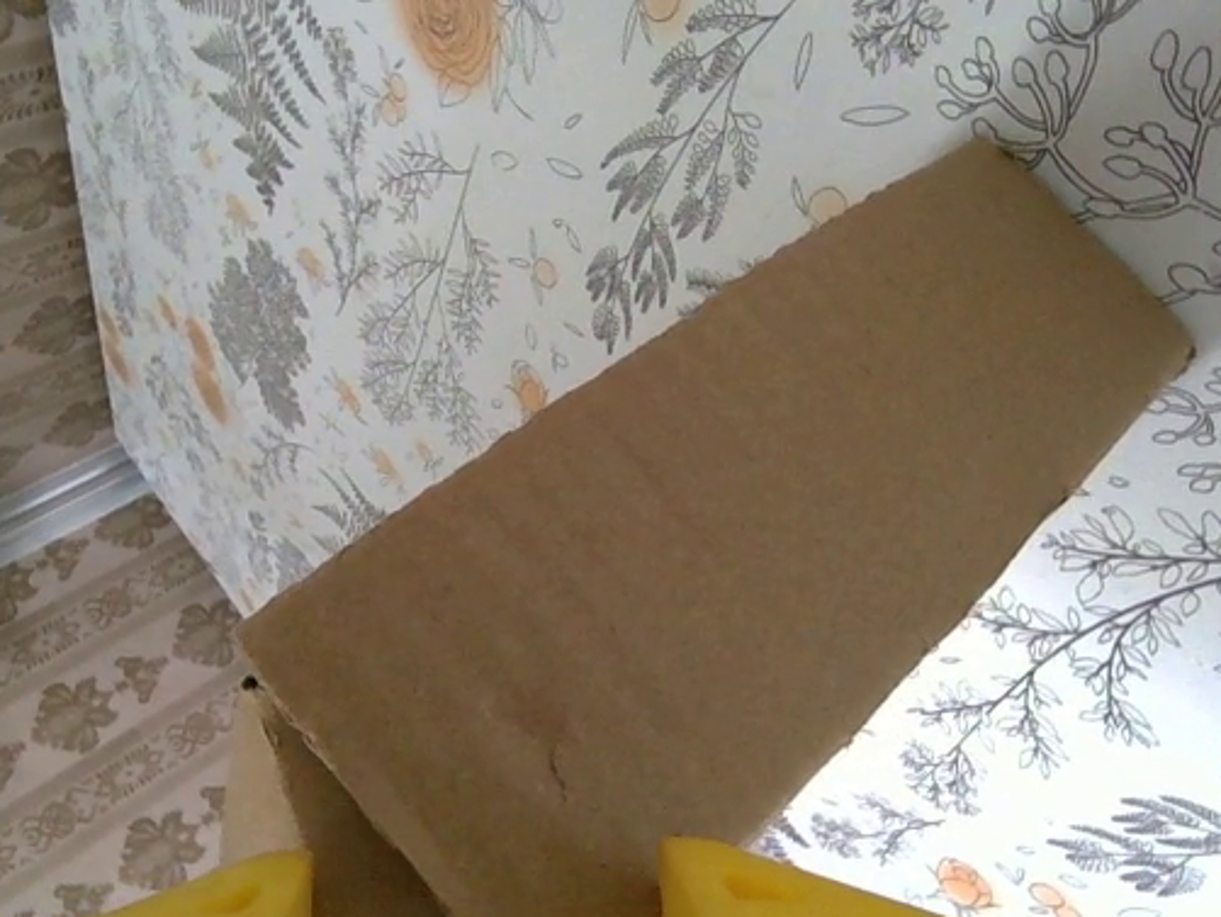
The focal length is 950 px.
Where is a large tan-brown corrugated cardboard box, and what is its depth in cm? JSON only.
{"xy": [621, 633], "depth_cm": 10.4}
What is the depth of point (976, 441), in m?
0.13
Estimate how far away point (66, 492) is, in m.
0.88
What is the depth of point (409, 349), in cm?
36.9
